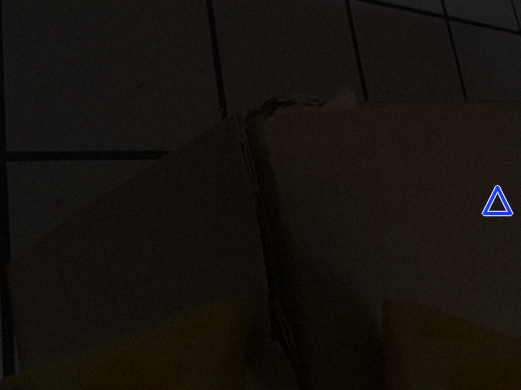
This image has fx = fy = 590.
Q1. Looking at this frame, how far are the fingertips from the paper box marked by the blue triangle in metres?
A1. ~0.057 meters

